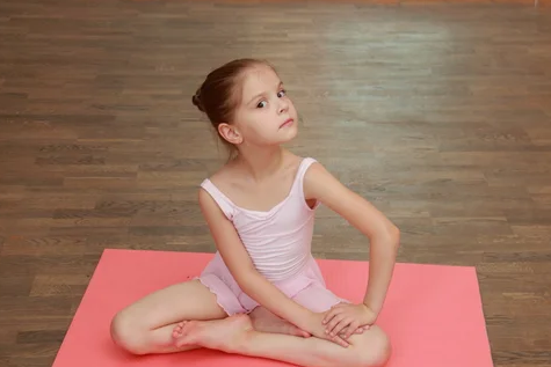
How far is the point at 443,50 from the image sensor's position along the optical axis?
12.4 ft

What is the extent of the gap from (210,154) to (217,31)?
49.2 inches

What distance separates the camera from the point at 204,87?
183 cm

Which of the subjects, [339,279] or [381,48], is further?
[381,48]

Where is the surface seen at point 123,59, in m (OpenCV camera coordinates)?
(-0.62, -0.50, 3.66)

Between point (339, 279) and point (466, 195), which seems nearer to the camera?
point (339, 279)

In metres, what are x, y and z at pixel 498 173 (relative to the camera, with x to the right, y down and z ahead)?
(0.69, -0.03, 2.78)

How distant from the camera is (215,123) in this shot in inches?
72.1

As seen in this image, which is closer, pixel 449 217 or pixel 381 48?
pixel 449 217

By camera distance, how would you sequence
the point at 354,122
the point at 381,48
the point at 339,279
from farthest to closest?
the point at 381,48
the point at 354,122
the point at 339,279

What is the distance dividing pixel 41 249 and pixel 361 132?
120 cm

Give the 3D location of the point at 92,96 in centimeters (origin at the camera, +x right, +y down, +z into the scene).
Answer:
(-67, -32, 331)

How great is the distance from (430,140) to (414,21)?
4.30ft

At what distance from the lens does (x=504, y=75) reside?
352 cm

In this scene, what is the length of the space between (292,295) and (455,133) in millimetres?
1254

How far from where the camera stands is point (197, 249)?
93.5 inches

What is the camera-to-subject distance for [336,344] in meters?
1.88

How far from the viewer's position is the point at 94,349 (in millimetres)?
1965

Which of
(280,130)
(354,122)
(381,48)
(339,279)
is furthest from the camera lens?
(381,48)

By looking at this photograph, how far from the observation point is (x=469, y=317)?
6.85 feet

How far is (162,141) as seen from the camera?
298 cm

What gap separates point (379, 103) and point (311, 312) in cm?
152

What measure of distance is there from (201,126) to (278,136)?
1.33m
